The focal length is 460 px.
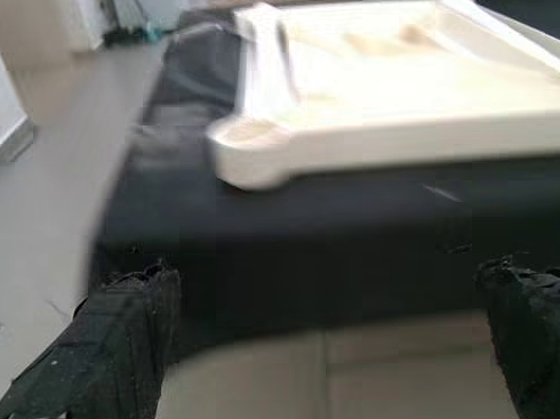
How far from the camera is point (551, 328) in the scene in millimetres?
74

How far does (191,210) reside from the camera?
0.985 feet

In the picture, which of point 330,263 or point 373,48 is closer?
point 330,263

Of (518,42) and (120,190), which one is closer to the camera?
(120,190)

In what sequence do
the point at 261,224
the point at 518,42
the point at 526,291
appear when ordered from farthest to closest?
the point at 518,42
the point at 261,224
the point at 526,291

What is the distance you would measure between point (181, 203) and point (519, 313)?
253mm

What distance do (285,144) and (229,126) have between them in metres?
0.05

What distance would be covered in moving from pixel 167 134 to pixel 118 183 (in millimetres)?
84

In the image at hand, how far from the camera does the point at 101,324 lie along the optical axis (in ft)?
0.24

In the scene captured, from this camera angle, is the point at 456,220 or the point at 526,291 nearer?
the point at 526,291

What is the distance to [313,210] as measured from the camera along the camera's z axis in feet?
0.96

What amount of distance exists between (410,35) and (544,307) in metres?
0.57

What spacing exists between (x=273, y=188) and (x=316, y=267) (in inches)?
2.56

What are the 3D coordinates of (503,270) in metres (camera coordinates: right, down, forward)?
(0.047, 0.013, 0.095)

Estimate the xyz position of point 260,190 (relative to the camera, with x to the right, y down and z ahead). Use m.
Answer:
(-0.014, -0.013, 0.317)

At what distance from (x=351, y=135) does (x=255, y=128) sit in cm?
7.0

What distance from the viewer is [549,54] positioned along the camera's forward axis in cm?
45.1

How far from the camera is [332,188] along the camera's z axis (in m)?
0.31

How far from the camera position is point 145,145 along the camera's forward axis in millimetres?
387

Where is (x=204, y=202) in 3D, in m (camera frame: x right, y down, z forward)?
(-0.051, -0.004, 0.309)

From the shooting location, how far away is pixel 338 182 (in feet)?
1.04

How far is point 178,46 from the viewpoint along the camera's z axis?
2.237ft

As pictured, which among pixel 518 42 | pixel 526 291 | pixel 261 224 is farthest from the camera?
pixel 518 42
